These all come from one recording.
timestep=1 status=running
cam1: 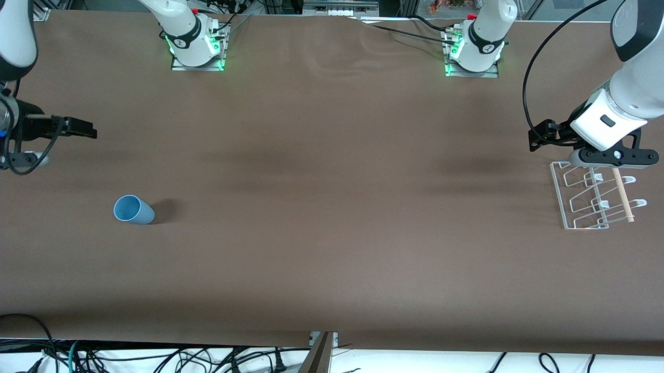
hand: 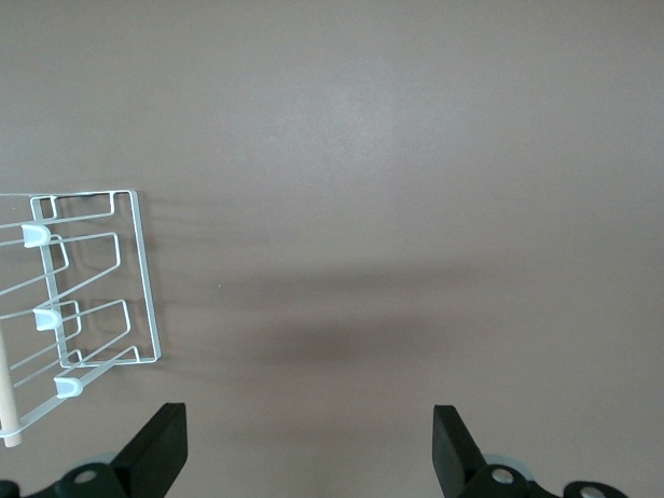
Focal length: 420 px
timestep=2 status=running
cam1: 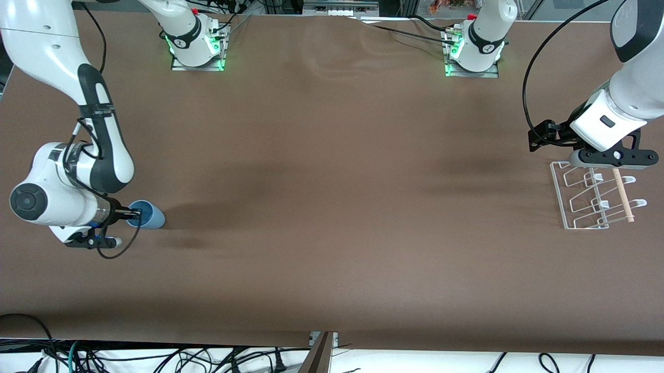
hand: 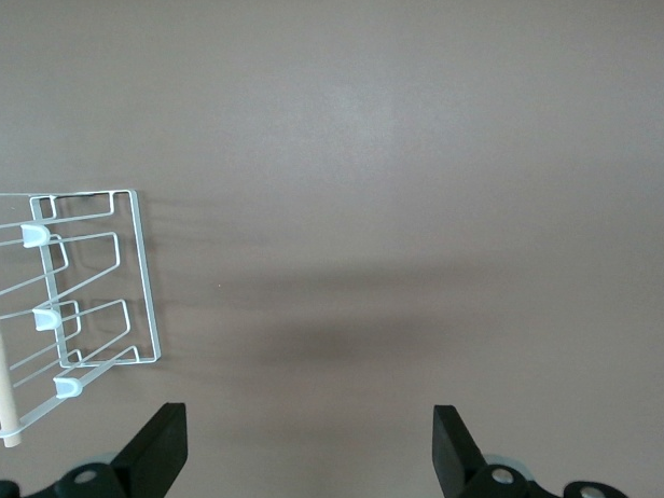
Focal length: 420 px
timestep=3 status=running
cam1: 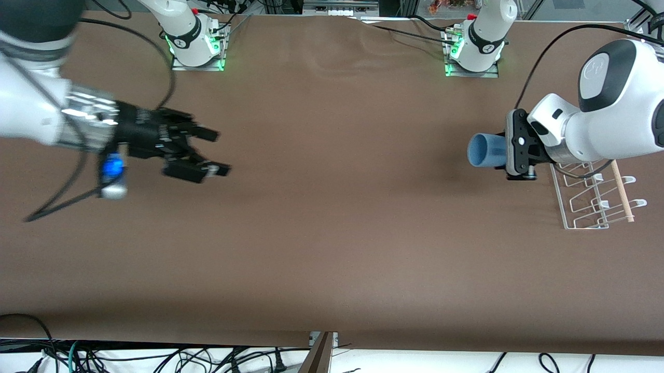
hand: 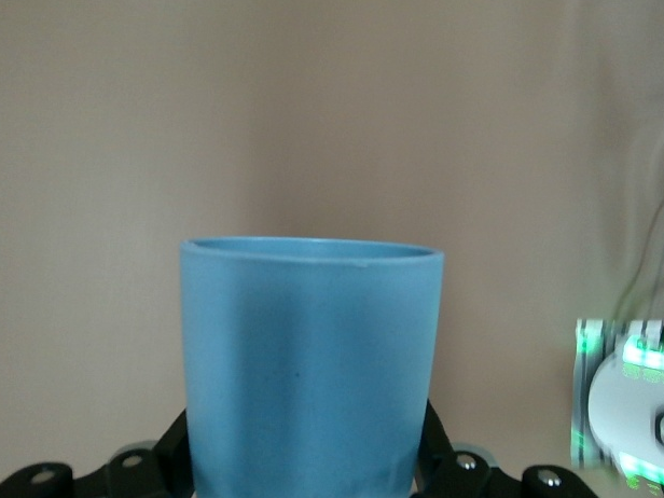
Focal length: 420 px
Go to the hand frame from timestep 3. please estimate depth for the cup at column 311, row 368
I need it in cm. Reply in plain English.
About 9.4cm.
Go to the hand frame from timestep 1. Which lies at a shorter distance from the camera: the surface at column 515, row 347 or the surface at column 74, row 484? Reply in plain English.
The surface at column 74, row 484.
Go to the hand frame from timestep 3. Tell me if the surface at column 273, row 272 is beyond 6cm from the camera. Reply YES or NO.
YES
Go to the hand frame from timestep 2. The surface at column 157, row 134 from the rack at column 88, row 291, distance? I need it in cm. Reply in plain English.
Around 22.8cm.
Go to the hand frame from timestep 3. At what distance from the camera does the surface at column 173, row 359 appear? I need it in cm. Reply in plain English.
42.3cm or so.
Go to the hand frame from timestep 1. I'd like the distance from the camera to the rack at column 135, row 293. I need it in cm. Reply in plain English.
54.8cm or so.
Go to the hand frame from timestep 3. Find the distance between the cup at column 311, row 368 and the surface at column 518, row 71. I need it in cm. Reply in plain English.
That's roughly 59.0cm.
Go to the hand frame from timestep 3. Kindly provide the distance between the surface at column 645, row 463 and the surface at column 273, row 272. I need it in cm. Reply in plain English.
Somewhere around 65.7cm.
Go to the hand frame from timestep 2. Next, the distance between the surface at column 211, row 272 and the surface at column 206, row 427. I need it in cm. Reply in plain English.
They're about 22.0cm apart.
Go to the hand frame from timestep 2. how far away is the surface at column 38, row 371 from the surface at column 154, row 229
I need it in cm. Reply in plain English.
I'd say 26.3cm.
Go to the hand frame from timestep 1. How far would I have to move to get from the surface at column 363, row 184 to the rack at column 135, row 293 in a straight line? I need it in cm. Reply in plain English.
The distance is about 32.7cm.
